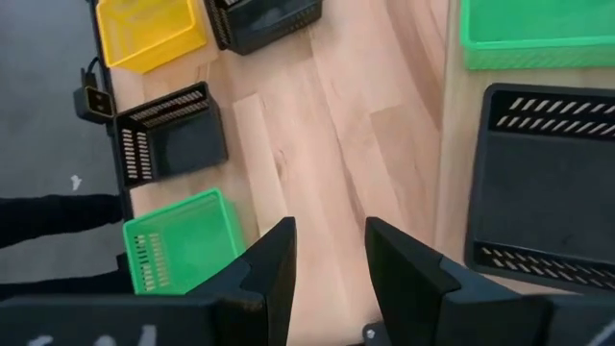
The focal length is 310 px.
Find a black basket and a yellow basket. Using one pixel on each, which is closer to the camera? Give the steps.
Black basket: at (541, 236), depth ≈ 21.7 cm
Yellow basket: at (152, 29), depth ≈ 50.9 cm
Comparison: 21.7 < 50.9
Closer to the camera: black basket
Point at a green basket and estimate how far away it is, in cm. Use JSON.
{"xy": [184, 240], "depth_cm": 44.7}
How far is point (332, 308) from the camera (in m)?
0.386
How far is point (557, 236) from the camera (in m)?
0.215
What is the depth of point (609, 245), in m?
0.209
